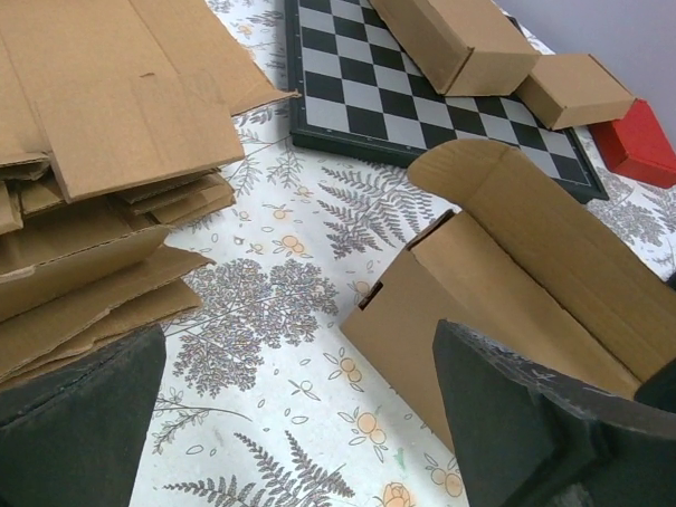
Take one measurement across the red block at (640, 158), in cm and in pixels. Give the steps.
Actual size ≈ 8.4 cm
Edges: (619, 120), (655, 185)
Size in pixels = √((655 − 619)² + (185 − 120)²) = 74 px
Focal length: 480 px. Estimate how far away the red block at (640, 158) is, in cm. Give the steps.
Depth = focal length × actual size ÷ size in pixels = 480 × 8.4 ÷ 74 = 54.5 cm
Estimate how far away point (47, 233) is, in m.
0.257
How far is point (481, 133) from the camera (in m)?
0.449
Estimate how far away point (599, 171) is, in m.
0.519
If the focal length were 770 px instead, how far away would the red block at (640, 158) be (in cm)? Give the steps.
Depth = focal length × actual size ÷ size in pixels = 770 × 8.4 ÷ 74 = 87.4 cm
